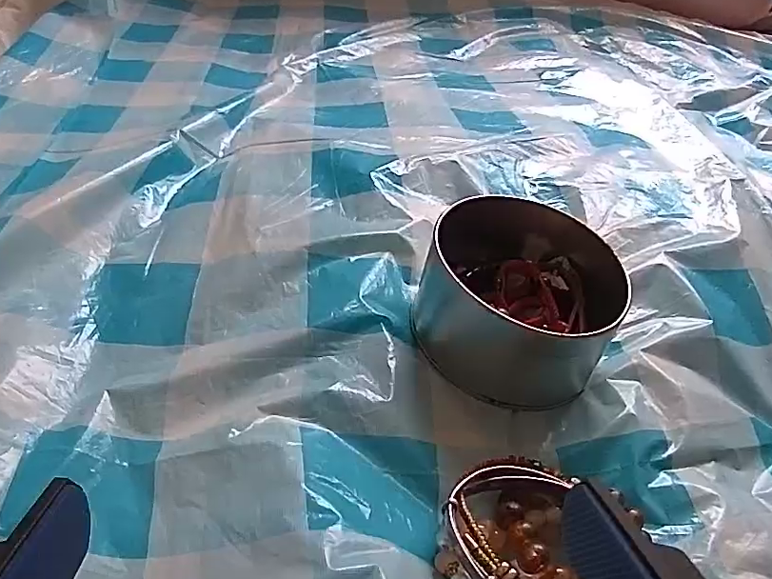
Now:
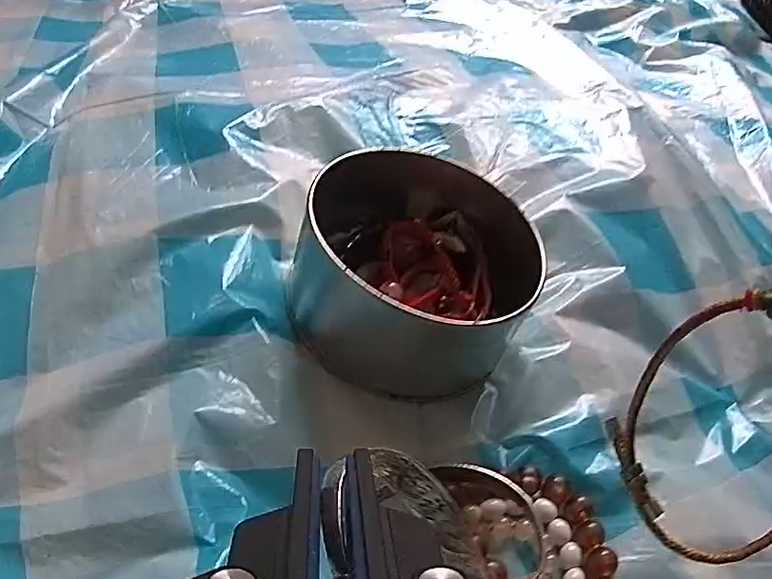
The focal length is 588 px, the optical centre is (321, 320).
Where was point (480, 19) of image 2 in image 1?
[607, 96]
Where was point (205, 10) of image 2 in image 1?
[359, 72]
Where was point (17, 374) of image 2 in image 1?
[175, 343]
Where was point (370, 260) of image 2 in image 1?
[486, 290]
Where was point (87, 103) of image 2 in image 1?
[252, 140]
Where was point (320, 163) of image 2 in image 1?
[448, 204]
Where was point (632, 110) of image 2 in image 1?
[734, 182]
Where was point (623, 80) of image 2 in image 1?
[735, 157]
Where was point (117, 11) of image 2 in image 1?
[280, 66]
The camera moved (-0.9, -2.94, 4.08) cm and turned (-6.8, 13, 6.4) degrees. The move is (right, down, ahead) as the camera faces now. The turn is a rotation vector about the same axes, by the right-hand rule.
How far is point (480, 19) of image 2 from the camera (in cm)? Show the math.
Match in image 1: (607, 96)
Lens distortion: too large to triangulate
Depth ≈ 46.9 cm
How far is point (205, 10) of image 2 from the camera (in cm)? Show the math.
Match in image 1: (359, 72)
Lens distortion: too large to triangulate
Depth ≈ 43.8 cm
